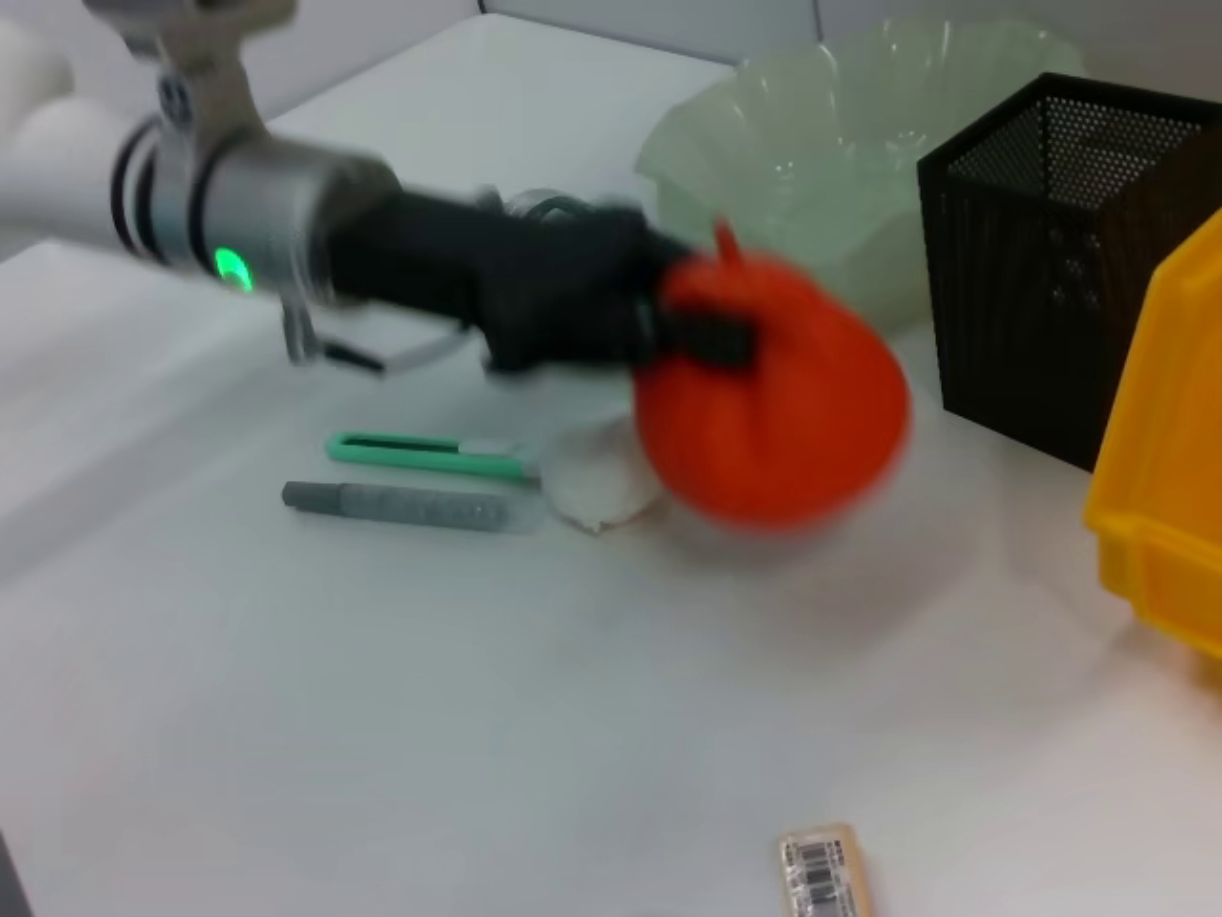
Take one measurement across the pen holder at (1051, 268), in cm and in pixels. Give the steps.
Physical size ~ 12.8 cm
Edge pixels: (967, 417), (1114, 85)
Size in pixels = sqrt((1114 - 967)**2 + (417 - 85)**2) = 363 px
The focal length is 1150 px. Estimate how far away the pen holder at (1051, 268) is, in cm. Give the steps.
Distance = focal length * physical size / size in pixels = 1150 * 12.8 / 363 = 40.6 cm
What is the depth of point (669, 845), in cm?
35.0
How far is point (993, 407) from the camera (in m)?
0.438
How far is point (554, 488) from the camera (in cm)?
47.0
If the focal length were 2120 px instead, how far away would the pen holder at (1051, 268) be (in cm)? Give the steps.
Distance = focal length * physical size / size in pixels = 2120 * 12.8 / 363 = 74.8 cm
